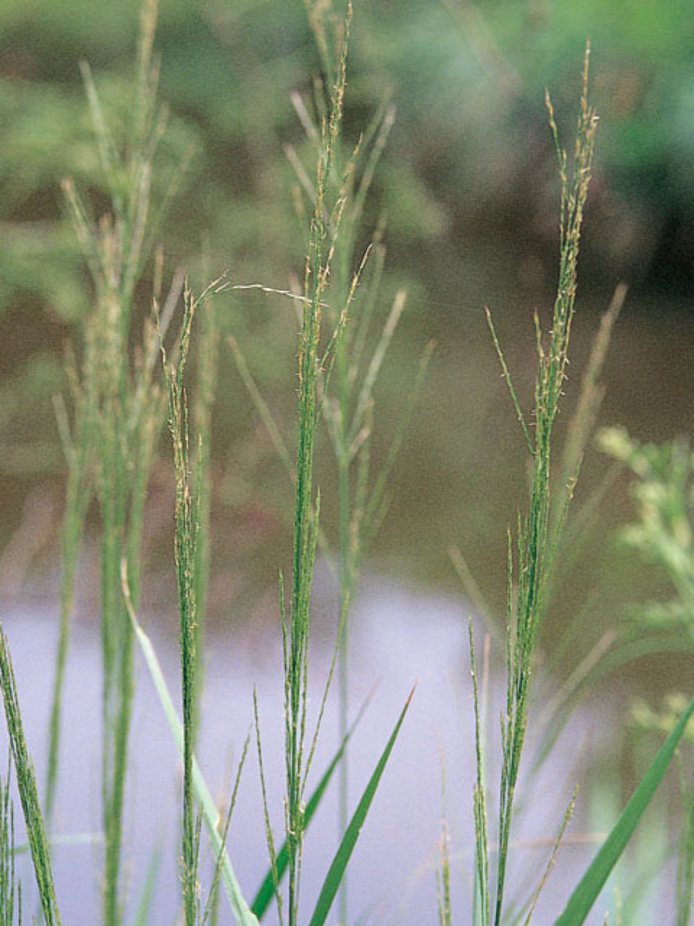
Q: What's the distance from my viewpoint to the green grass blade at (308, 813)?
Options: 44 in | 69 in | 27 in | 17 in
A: 27 in
